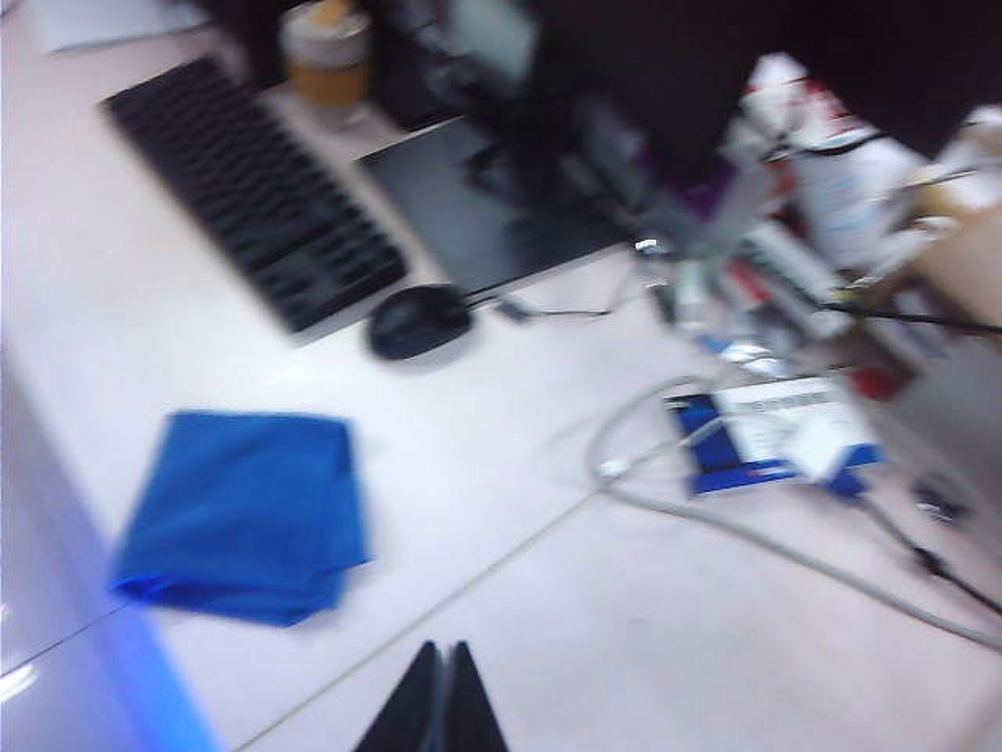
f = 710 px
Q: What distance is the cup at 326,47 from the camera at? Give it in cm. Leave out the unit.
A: 73.6
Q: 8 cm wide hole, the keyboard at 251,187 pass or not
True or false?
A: False.
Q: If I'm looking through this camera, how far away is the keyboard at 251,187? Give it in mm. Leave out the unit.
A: 709
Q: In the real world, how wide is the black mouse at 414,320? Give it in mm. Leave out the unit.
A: 62
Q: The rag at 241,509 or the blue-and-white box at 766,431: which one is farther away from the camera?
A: blue-and-white box
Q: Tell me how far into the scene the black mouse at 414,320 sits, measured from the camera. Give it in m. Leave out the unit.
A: 0.654
